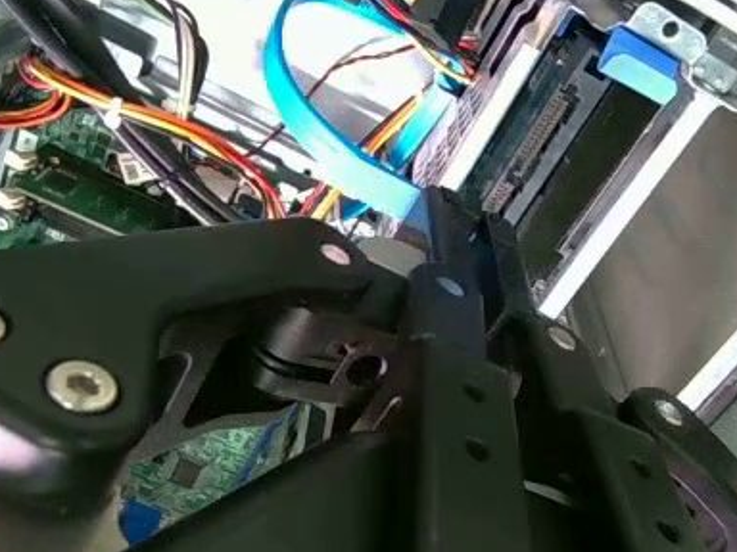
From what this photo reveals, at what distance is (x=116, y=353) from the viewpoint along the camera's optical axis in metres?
0.077

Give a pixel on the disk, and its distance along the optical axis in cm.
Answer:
(565, 125), 17.3 cm

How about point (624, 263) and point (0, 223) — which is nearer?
point (624, 263)

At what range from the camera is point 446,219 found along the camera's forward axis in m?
0.145

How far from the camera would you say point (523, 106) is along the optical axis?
0.583 feet

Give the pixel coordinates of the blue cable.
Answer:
(348, 154)

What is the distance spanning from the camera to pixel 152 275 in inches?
3.58

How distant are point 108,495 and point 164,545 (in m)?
0.010

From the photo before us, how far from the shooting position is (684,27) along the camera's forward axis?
153 mm

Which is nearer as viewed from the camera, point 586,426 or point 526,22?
point 586,426

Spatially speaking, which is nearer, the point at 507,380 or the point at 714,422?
the point at 507,380

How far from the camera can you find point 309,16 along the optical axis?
0.312 meters

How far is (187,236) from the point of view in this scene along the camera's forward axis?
101 millimetres

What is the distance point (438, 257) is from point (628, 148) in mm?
71

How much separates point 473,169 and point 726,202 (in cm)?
10.8

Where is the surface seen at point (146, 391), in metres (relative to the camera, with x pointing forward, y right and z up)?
(0.075, -0.022, -0.011)

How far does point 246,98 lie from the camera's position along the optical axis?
334 millimetres

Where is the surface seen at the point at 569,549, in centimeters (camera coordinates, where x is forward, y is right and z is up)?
(8.5, 2.3, -3.1)

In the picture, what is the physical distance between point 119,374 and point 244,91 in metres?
0.274
